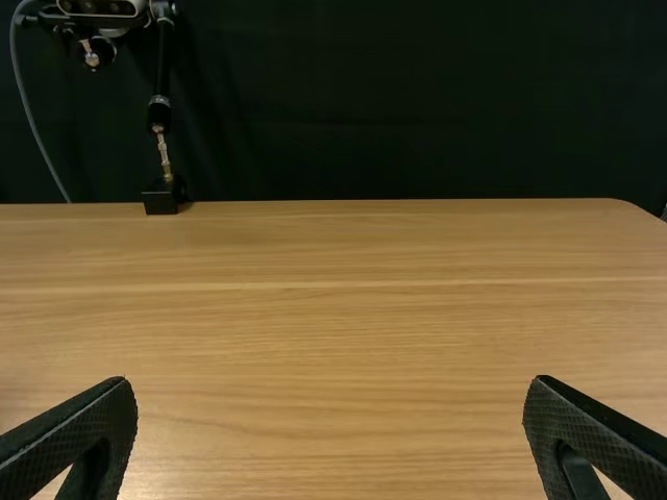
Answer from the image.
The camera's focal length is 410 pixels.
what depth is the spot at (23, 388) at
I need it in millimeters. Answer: 304 mm
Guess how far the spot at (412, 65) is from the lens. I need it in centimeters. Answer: 65.7 cm
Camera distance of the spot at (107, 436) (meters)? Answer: 0.085 m
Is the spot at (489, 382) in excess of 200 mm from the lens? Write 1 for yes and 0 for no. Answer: 1
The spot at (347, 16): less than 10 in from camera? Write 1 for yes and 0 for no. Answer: 0
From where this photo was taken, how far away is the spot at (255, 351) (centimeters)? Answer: 33.7 cm
